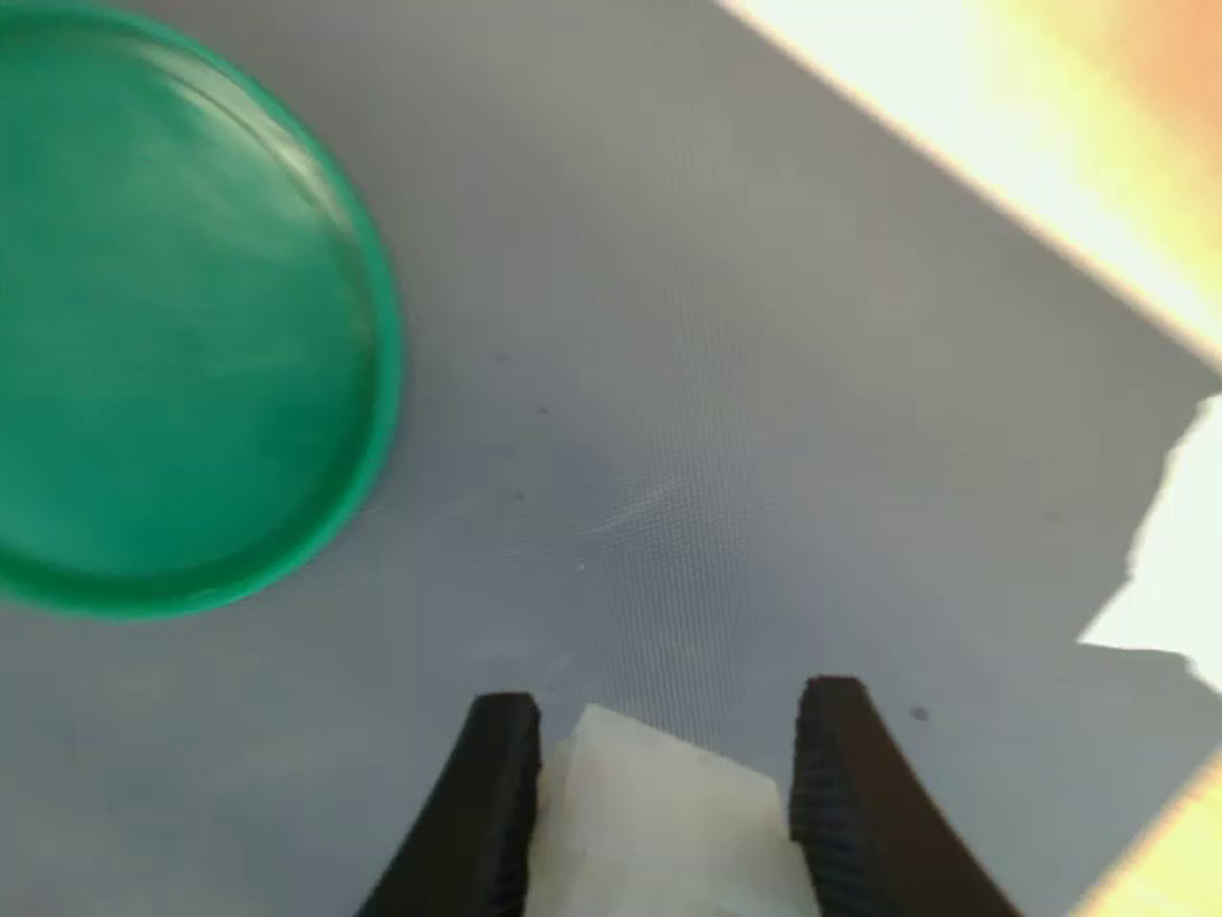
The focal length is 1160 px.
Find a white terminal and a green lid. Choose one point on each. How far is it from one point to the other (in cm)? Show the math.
White terminal: at (659, 828), depth ~ 10.5 cm
Green lid: at (165, 308), depth ~ 16.7 cm
Gap across the image ~ 8.8 cm
Depth gap = 16.7 - 10.5 = 6.2 cm
Total distance = sqrt(gap across the image**2 + depth gap**2) = sqrt(8.8**2 + 6.2**2) = 10.8 cm
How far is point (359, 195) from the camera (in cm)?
16.6
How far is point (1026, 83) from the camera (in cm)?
16.7
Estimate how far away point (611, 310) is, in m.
0.172
